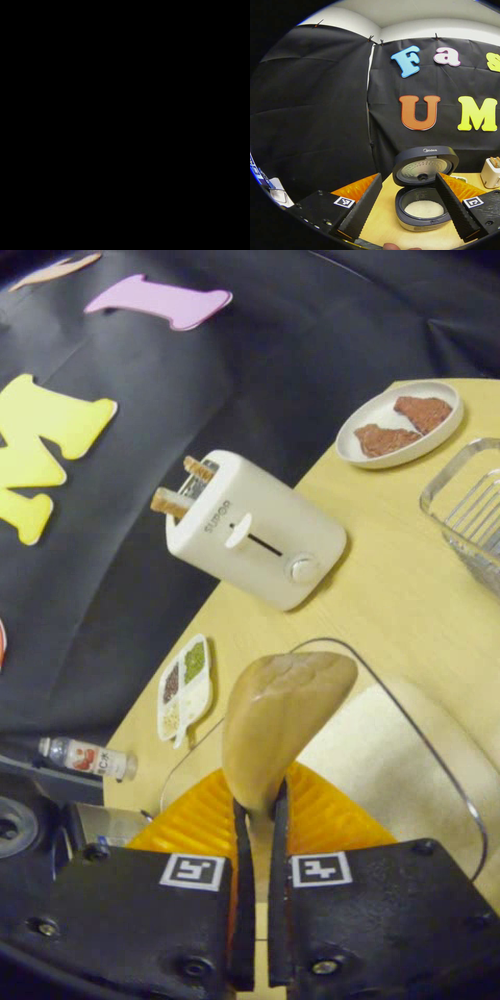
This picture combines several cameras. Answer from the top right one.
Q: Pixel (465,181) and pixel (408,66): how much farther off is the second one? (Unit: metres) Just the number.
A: 0.363
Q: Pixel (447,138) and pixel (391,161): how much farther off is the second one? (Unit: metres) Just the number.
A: 0.266
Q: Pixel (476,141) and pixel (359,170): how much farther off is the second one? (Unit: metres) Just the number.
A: 0.363
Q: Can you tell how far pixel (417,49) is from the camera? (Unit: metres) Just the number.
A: 0.736
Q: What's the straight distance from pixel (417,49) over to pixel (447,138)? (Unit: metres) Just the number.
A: 0.923
